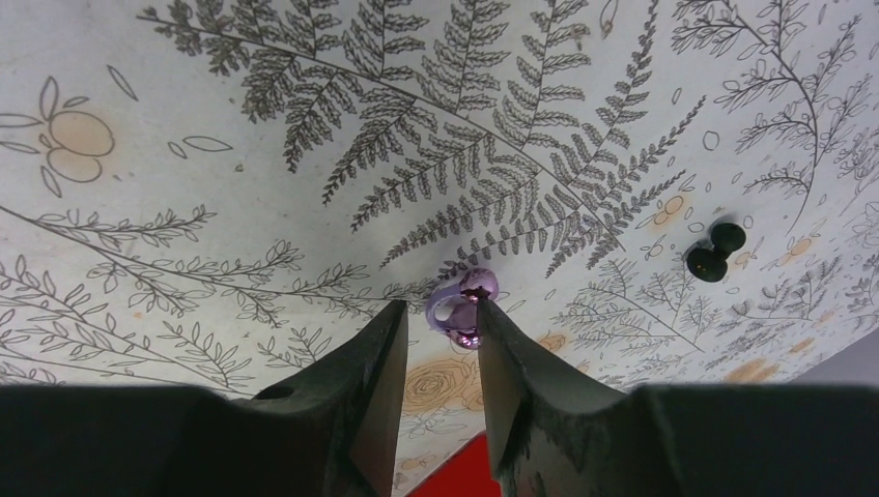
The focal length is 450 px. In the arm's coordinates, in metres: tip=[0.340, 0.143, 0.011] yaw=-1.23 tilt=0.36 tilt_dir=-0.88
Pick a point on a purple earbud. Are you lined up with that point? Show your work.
Purple earbud: at (477, 287)
Going straight down, the gripper lands at: (434, 292)
Offset right in the picture ≈ 0.015 m
Offset up in the picture ≈ 0.000 m
Picture right, in the arm's axes = (cos(yaw), sin(yaw)) = (cos(-1.23), sin(-1.23)) = (0.334, -0.942)
Picture up, in the arm's axes = (-sin(yaw), cos(yaw)) = (0.942, 0.334)
Move = offset right × picture right + offset up × picture up = 0.015 × (0.334, -0.942) + 0.000 × (0.942, 0.334) = (0.005, -0.014) m
New position = tip + move = (0.340, 0.143) + (0.005, -0.014) = (0.345, 0.129) m
Length of the move = √(0.005² + (-0.014)²) = 0.015 m
Lined up (within 0.02 m)? 0.015 < 0.02, so yes
